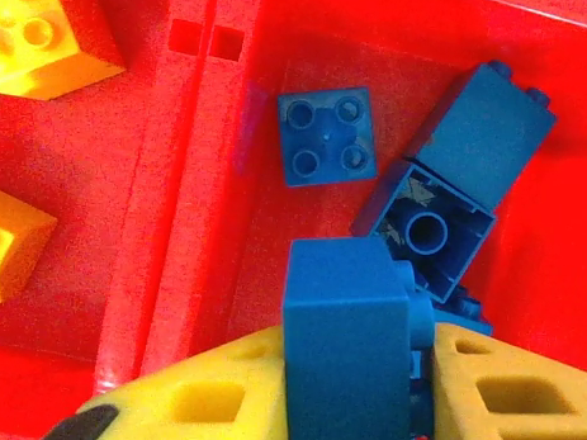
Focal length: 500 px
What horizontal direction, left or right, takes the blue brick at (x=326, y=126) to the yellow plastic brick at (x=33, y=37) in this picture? left
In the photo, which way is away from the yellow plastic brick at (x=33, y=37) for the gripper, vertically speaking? down
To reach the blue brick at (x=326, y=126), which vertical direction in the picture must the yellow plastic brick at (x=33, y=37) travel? down
